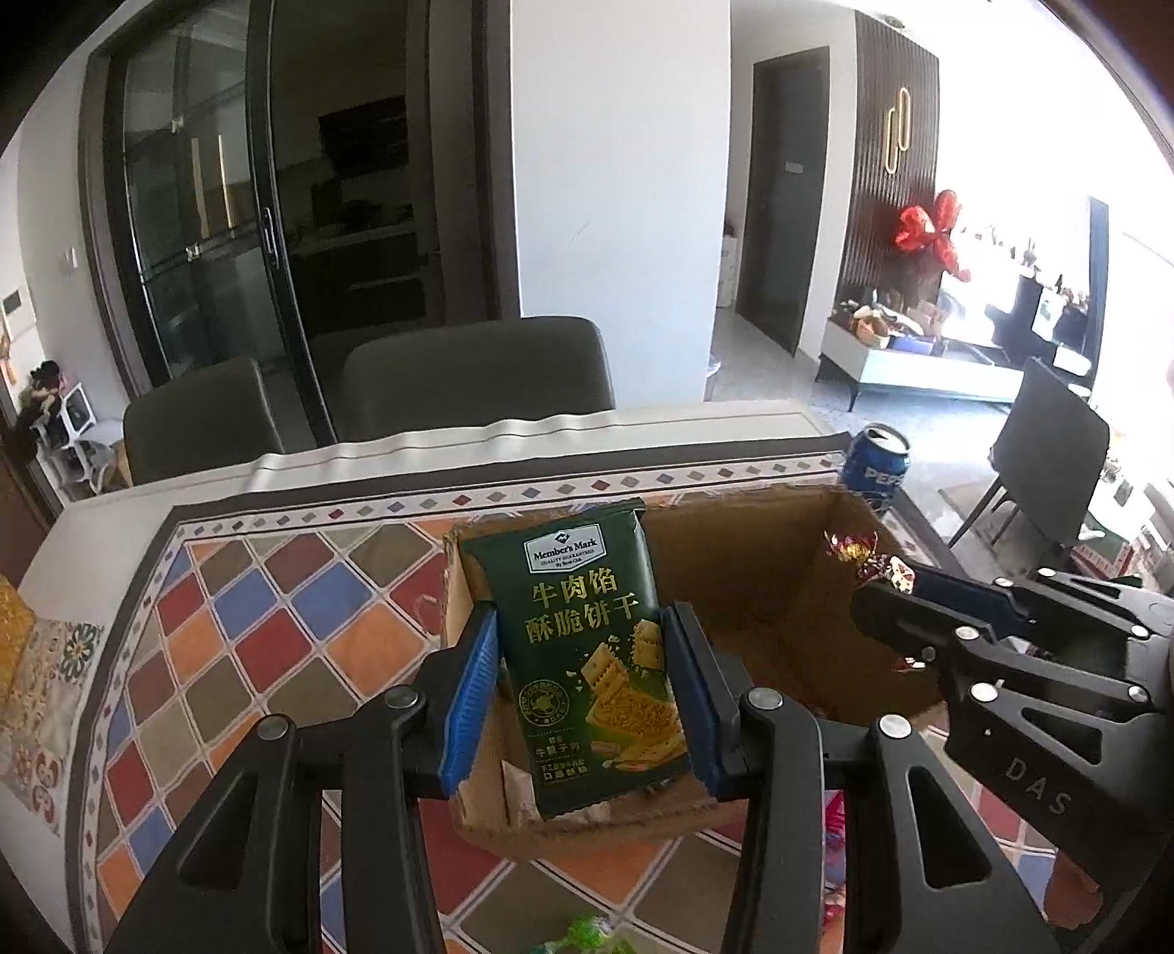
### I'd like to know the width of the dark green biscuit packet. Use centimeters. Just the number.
4.1

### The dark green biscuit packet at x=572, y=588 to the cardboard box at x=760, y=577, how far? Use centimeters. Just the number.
19.8

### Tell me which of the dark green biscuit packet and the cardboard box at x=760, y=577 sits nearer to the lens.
dark green biscuit packet

